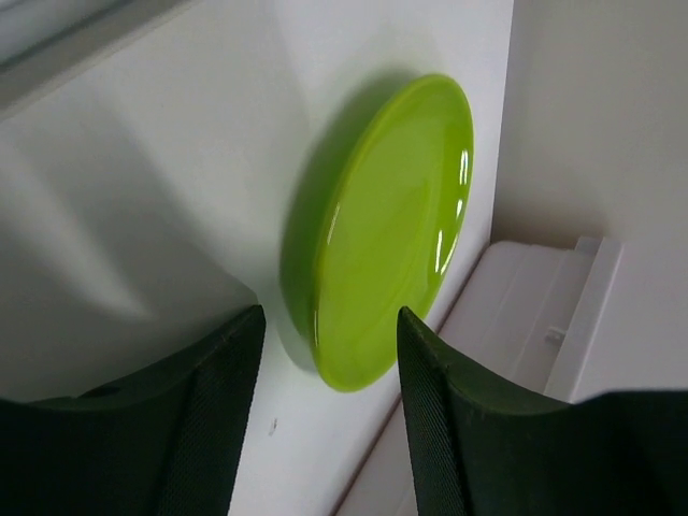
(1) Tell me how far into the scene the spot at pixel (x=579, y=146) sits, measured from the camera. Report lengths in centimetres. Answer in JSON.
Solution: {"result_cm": 35.1}
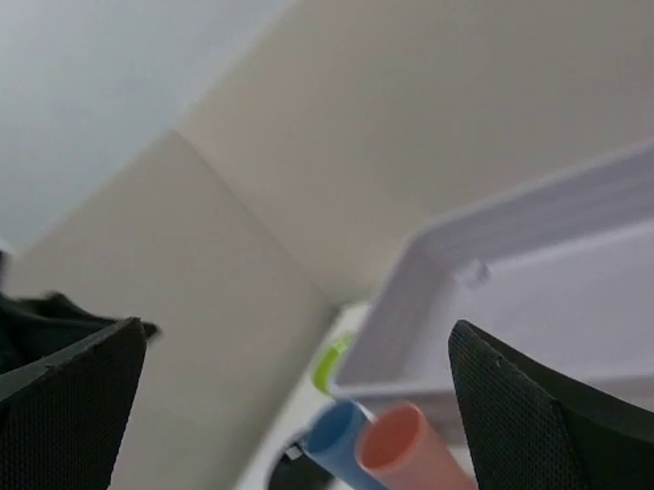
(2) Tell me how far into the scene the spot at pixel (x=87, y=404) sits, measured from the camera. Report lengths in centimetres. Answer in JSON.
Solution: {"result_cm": 11.0}
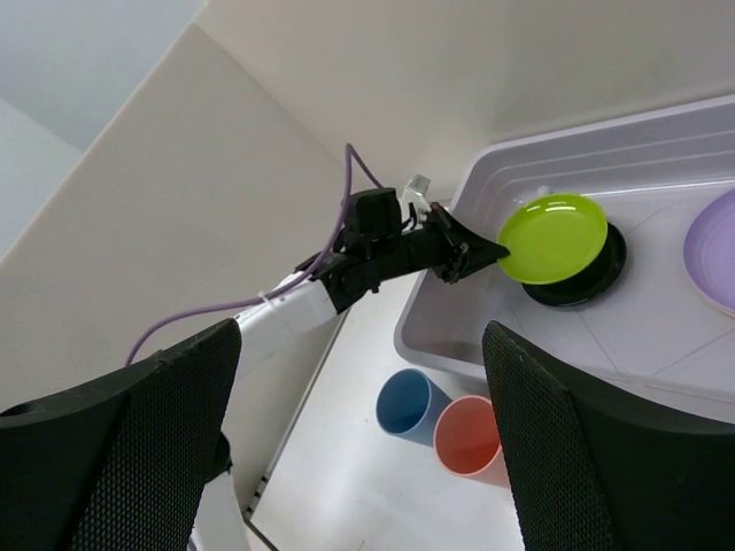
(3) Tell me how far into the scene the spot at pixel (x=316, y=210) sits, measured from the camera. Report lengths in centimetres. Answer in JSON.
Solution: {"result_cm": 97.1}
